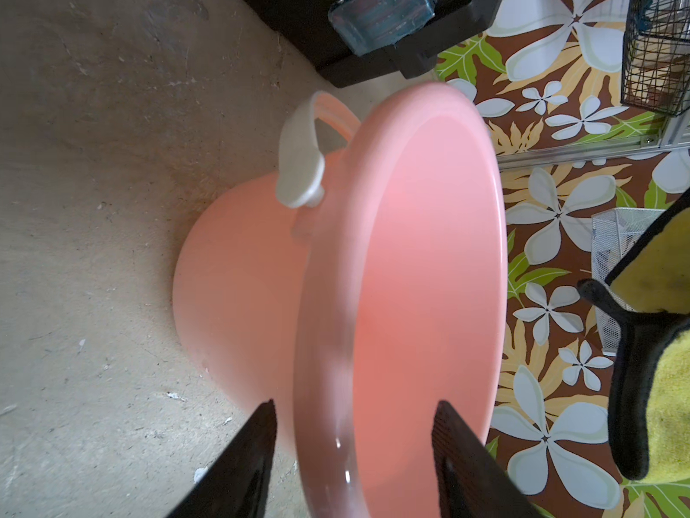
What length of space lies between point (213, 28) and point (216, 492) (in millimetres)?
282

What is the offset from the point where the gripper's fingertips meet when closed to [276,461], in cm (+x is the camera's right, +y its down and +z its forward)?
(-7.2, 14.0, 19.9)

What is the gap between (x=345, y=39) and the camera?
0.241m

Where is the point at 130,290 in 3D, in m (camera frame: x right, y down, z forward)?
(-0.140, 0.019, 0.197)

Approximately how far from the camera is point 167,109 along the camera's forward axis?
0.684 ft

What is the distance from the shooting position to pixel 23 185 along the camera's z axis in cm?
16.0

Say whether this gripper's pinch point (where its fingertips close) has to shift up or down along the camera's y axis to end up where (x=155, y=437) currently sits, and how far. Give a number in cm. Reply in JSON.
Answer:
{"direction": "down", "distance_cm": 6.9}

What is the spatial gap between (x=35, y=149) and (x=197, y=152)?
0.085 meters

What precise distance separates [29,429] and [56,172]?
0.132m

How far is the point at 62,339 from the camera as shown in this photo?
0.175 m

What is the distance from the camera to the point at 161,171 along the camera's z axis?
0.207 metres

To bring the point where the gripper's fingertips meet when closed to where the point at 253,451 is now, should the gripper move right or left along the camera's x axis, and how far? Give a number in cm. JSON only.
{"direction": "left", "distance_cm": 2.8}

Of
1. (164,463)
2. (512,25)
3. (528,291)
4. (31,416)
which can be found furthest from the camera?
(528,291)

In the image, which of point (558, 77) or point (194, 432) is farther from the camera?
point (558, 77)

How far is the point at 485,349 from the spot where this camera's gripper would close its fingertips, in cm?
17.3

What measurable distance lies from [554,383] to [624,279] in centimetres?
56.3

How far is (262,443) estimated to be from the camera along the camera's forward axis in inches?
3.26

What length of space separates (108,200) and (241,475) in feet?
0.617

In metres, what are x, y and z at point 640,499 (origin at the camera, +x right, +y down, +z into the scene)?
(0.575, 0.437, 0.538)

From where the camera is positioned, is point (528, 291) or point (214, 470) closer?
point (214, 470)

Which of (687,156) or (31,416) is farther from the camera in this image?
(687,156)

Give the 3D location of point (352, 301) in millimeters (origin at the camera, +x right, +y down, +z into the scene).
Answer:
(2, 11, 78)

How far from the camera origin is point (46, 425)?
17.2 centimetres

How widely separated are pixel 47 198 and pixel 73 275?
41 millimetres

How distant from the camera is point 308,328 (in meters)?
0.077

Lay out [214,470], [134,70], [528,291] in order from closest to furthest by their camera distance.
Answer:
[214,470] < [134,70] < [528,291]

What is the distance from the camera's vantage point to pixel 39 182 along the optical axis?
164mm
